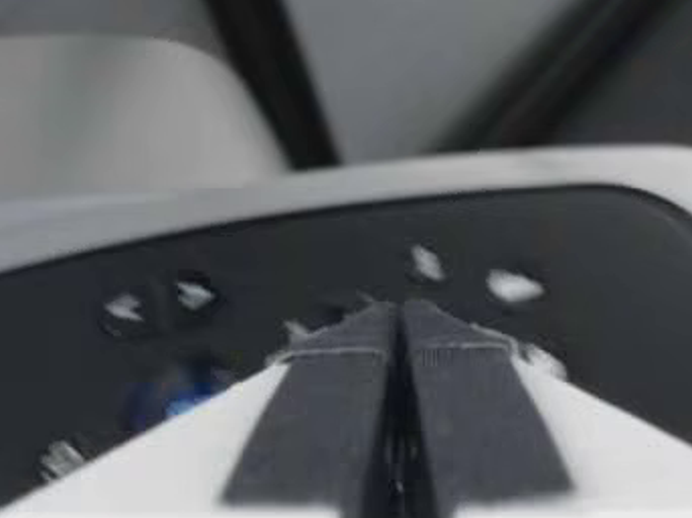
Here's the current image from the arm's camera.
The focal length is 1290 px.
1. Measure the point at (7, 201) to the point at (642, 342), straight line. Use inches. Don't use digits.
Five inches.
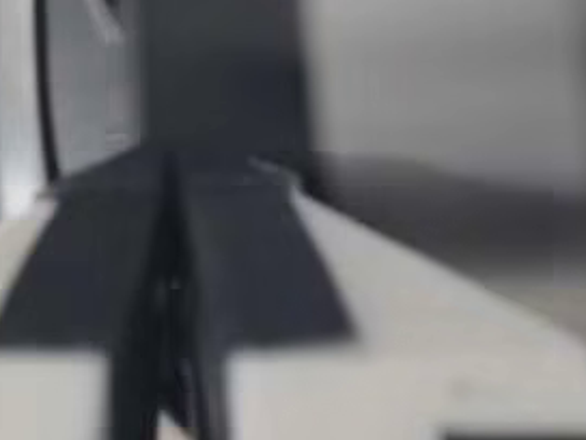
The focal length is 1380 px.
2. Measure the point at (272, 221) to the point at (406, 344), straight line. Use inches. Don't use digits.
One inch.
